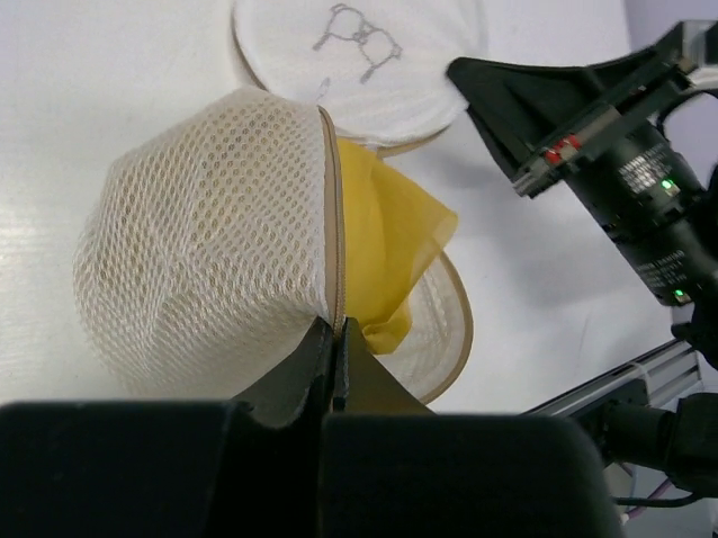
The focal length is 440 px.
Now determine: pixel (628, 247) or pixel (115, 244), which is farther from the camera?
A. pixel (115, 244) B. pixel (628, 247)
B
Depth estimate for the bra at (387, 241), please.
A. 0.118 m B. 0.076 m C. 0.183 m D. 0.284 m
C
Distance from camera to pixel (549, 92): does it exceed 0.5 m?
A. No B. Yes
A
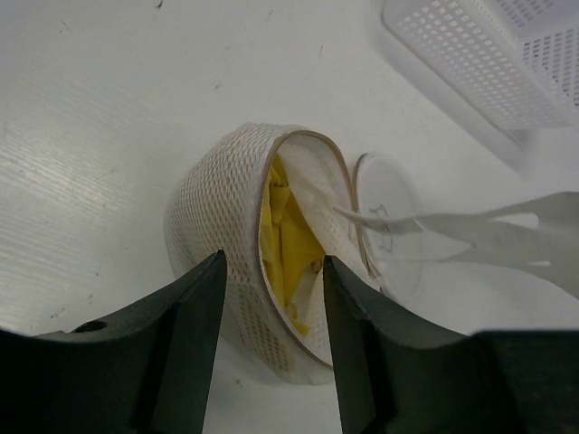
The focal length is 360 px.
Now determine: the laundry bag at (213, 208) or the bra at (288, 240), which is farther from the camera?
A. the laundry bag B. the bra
B
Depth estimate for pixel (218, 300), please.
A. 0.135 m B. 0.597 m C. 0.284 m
A
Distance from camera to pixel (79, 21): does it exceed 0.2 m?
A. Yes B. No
A
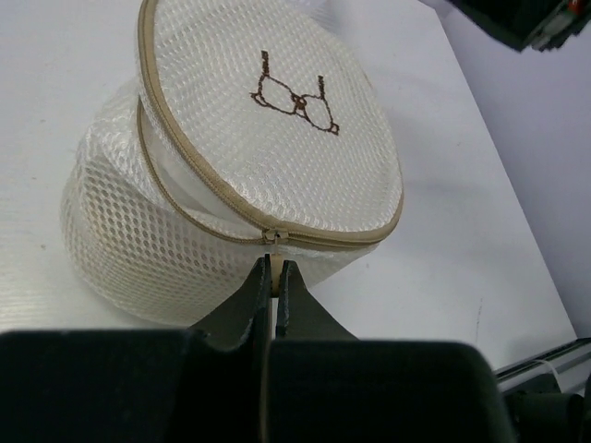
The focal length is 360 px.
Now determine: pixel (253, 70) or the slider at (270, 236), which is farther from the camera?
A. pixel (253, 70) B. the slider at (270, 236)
A
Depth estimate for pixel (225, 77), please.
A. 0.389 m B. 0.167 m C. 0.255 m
B
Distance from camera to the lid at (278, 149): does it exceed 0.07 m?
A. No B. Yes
B
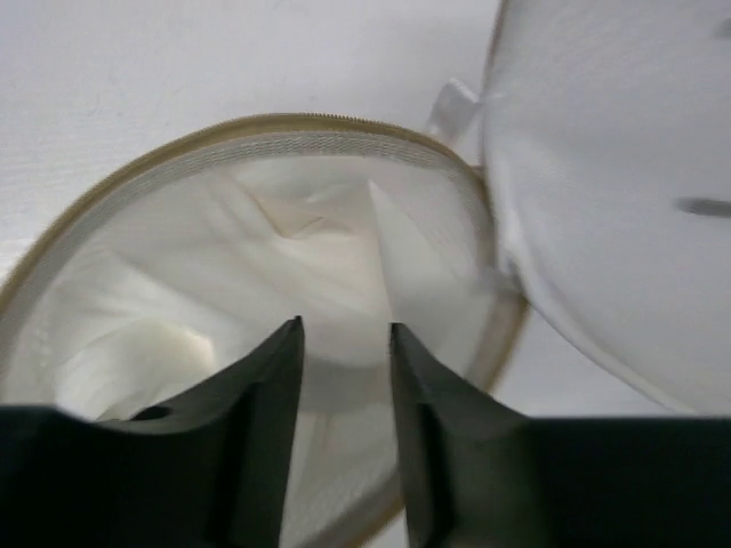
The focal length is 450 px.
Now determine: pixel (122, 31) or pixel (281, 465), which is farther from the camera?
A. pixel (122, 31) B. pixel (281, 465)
A
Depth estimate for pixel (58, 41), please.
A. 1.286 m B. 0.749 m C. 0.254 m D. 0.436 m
C
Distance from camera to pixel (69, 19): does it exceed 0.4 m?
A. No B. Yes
A
